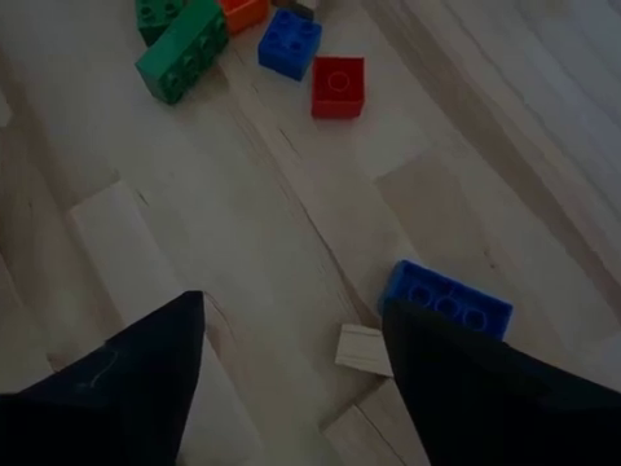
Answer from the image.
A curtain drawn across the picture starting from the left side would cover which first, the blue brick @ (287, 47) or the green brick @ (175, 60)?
the green brick

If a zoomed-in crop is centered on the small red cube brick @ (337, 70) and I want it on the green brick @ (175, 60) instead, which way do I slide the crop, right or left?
left

